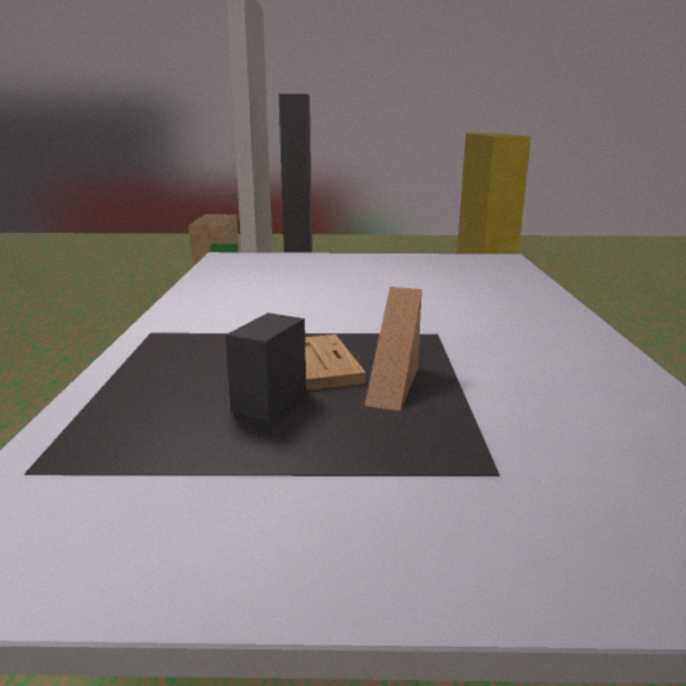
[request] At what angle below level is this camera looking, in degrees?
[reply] 21
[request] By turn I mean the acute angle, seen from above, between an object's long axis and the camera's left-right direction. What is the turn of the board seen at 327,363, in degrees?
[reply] 74
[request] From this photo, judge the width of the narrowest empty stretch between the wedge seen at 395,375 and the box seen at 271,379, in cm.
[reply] 7
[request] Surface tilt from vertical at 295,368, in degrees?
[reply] 0
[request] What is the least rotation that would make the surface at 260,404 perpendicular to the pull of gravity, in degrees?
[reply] 90
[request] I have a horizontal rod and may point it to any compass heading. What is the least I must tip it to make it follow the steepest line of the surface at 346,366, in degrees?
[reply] 0
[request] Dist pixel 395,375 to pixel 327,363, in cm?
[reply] 10
